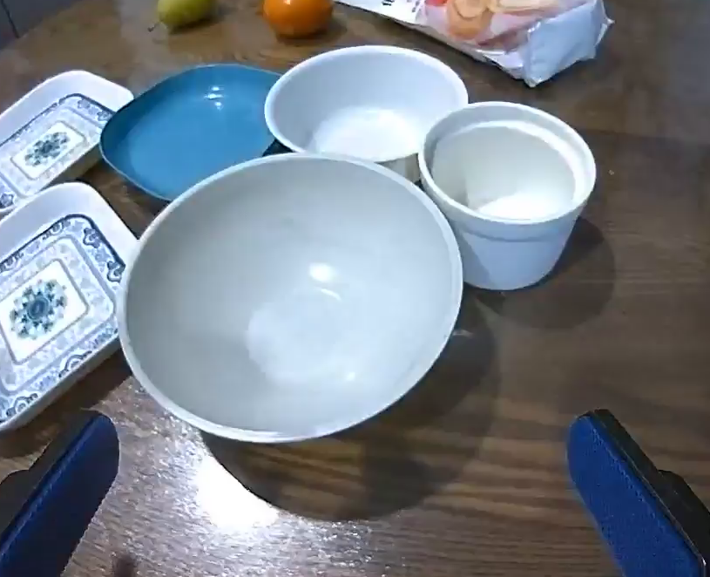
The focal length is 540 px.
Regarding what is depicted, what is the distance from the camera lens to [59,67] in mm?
462

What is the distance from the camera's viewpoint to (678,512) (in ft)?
0.235

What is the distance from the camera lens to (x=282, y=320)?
10.17 inches

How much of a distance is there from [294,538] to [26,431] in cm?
15.1

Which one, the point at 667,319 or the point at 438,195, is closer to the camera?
the point at 438,195

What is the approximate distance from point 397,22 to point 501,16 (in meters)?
0.130

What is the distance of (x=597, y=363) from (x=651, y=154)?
0.174m

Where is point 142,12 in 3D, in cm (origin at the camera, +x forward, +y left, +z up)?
(51.5, 24.0, 30.9)

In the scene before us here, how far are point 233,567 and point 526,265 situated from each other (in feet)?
0.611

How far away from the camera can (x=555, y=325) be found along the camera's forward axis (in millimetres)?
252

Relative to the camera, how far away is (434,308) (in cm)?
21.0

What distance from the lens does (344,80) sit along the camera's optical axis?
1.088ft

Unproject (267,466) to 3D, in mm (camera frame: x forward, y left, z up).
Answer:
(223, 38, -78)

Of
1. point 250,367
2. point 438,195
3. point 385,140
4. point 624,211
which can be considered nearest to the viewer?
point 438,195

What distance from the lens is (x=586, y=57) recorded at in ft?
1.220

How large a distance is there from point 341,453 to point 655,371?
15.5cm

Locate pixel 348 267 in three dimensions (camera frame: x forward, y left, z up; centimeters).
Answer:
(26.2, 0.3, 1.0)

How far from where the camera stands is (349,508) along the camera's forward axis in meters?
0.210

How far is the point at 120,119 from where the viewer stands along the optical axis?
0.341 metres

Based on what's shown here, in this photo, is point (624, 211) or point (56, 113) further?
point (56, 113)

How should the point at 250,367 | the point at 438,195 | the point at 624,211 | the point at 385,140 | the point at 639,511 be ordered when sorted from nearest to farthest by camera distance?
the point at 639,511, the point at 438,195, the point at 250,367, the point at 624,211, the point at 385,140

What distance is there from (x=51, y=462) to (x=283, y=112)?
0.859ft

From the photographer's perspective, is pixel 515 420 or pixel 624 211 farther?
pixel 624 211
